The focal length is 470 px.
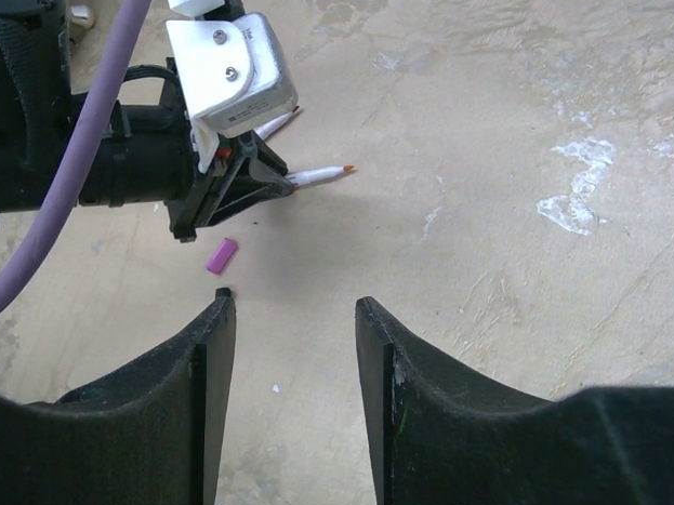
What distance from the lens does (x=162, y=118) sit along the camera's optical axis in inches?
9.81

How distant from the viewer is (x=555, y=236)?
0.288m

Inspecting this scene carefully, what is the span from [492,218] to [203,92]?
19.5 centimetres

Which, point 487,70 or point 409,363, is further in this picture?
point 487,70

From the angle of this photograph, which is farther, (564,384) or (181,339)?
(564,384)

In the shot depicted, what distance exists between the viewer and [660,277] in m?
0.263

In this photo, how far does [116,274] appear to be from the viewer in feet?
1.429

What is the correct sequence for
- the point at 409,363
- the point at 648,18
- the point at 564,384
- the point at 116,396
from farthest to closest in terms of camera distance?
the point at 648,18, the point at 564,384, the point at 409,363, the point at 116,396

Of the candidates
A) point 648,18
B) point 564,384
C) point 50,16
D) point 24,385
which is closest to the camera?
point 50,16

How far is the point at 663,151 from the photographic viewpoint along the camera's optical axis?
27.5 cm

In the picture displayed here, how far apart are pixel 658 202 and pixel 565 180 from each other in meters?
0.048

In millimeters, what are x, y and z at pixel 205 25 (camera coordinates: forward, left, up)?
(199, 58, 99)

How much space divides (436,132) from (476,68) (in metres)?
0.051

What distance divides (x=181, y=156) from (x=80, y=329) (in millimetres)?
282

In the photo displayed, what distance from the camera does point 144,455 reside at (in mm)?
60

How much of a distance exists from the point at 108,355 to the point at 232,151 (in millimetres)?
277

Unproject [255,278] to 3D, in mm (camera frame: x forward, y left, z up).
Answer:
(368, 65, -21)

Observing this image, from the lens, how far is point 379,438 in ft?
0.344

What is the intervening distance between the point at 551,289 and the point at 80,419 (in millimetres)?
283

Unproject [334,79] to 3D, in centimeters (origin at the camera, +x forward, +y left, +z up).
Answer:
(37.9, 0.2, 13.9)

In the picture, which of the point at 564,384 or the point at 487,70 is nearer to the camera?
the point at 564,384

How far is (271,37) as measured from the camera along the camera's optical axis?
0.657 ft

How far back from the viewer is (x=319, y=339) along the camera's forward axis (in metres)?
0.335
